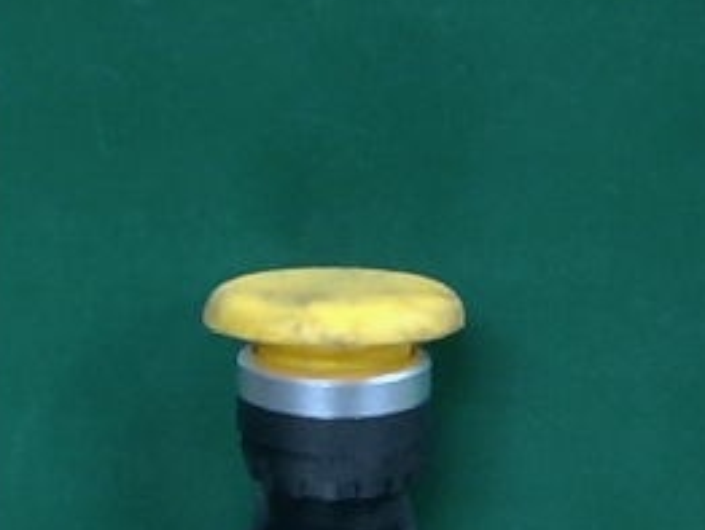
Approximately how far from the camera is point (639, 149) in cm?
20.3

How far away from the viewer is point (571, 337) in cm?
20.7

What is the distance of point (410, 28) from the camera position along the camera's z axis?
200 millimetres

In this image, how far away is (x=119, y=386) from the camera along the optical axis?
206 mm

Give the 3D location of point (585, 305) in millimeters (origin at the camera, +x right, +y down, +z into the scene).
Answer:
(38, 7, 206)

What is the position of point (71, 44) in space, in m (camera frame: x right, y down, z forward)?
(-0.045, -0.036, 0.199)

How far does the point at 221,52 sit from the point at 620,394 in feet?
0.282

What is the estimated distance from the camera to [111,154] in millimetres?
201

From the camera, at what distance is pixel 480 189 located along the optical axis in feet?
0.668

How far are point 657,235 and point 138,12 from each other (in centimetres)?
9.1

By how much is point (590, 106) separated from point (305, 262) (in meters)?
0.052

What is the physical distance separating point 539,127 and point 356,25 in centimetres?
3.4

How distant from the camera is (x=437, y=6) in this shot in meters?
0.200

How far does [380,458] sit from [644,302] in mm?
54

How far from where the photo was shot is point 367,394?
18.1 cm

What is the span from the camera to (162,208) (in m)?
0.203

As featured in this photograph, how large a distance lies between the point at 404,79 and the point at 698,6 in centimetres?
4.8

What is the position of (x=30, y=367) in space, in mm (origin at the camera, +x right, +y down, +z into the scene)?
(-54, 17, 205)
